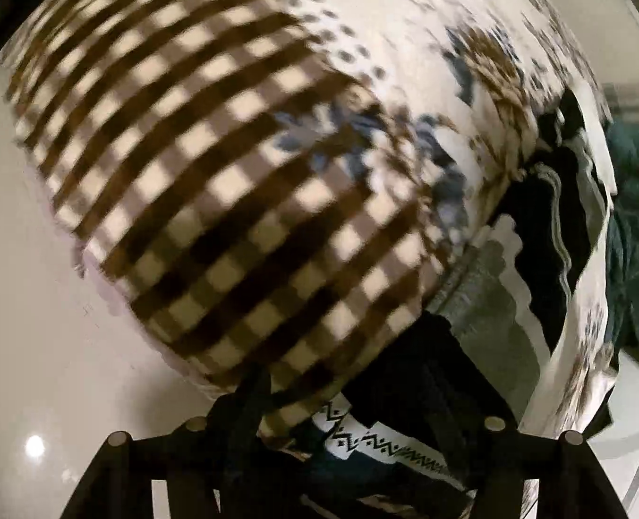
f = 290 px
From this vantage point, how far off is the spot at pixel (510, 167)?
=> 23.2cm
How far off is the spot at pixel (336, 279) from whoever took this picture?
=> 16.2cm
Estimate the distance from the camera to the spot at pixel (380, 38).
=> 16.1cm
